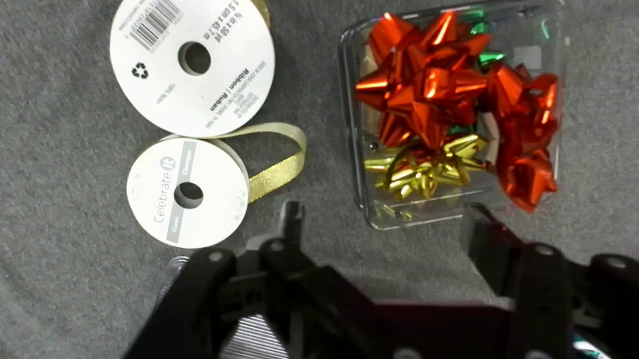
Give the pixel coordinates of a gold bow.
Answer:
(424, 172)

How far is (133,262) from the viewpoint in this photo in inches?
11.37

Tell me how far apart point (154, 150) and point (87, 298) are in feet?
0.48

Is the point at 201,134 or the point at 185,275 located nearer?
the point at 185,275

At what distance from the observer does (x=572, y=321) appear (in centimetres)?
8.2

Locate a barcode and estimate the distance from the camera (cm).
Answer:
[155, 22], 21.8 cm

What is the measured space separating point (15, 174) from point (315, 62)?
22.7 centimetres

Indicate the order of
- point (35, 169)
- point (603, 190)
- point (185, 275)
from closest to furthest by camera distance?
1. point (185, 275)
2. point (35, 169)
3. point (603, 190)

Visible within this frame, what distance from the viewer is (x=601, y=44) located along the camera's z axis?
26.8 cm

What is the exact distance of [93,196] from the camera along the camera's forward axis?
26.9 cm

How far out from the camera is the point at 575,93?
0.915 feet

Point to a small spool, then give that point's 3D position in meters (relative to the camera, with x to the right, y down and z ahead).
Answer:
(214, 199), at (-0.074, 0.013, 0.258)

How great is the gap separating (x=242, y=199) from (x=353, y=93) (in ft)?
0.36

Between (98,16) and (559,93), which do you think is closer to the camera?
(98,16)

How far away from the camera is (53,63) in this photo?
239mm

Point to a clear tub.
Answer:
(417, 218)

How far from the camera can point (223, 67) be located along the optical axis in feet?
0.76

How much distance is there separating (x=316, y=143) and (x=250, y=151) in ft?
0.16

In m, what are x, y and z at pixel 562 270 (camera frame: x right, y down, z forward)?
(0.070, 0.026, 0.106)

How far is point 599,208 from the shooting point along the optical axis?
0.31 metres

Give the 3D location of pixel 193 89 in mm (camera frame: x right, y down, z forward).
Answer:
(-80, -59, 233)
